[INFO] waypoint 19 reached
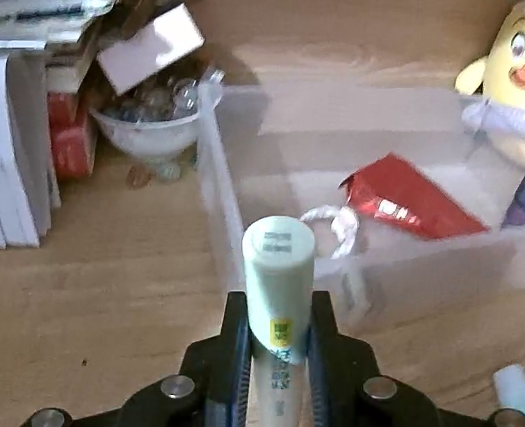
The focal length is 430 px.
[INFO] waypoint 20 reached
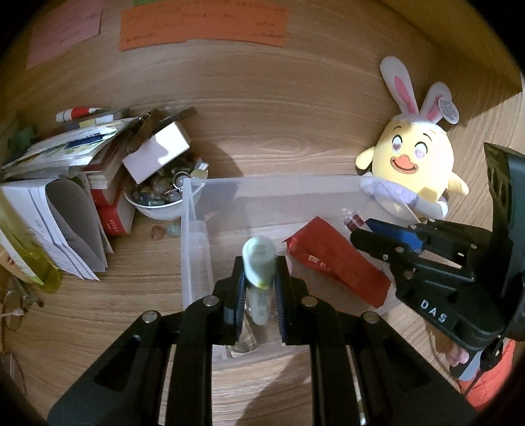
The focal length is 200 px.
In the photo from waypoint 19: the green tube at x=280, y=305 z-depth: 9.6 centimeters.
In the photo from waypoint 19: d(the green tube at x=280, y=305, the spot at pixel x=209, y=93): 21.1 centimeters.
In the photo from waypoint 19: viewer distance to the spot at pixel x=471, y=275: 22.3 centimeters.
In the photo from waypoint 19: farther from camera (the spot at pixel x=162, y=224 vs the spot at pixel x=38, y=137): The spot at pixel x=162, y=224.
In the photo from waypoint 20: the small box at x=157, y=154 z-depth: 18.3 centimeters.
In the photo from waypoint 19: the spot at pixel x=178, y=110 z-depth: 29.1 centimeters.
